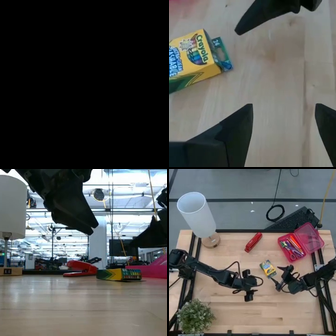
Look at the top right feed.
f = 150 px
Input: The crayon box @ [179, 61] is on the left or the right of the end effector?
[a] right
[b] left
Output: b
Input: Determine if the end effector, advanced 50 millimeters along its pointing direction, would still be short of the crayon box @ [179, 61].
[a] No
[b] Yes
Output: b
